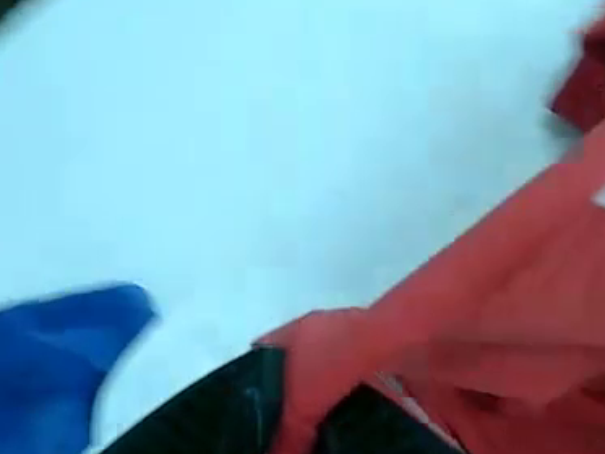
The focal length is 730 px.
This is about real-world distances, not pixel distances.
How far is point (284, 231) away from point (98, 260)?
0.393ft

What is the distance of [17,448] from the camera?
406 mm

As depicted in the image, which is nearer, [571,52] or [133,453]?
[133,453]

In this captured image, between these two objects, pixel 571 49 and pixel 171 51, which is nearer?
pixel 571 49

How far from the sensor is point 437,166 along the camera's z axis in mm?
362

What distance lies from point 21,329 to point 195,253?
0.111 meters

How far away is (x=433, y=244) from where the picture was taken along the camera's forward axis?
35.2 cm

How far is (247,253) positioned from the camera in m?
0.391

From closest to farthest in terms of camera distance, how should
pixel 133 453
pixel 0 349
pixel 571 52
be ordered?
pixel 133 453, pixel 571 52, pixel 0 349

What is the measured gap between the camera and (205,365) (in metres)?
0.381

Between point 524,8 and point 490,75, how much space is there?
1.43 inches

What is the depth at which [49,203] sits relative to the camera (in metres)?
0.456

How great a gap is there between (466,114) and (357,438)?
27.8 cm

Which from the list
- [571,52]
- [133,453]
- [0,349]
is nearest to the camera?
[133,453]

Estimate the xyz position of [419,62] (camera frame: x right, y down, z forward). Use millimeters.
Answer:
(60, -84, 379)

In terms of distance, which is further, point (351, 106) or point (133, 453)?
point (351, 106)

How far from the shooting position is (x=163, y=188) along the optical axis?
425 millimetres

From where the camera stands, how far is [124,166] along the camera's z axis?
441mm

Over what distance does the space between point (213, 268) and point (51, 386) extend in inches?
4.45

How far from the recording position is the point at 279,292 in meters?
0.376

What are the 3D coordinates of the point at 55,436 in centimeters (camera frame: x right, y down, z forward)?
(-13.4, 11.5, 39.9)

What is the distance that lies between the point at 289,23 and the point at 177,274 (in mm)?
153

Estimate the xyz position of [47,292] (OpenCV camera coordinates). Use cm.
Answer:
(-15.1, 3.9, 44.0)
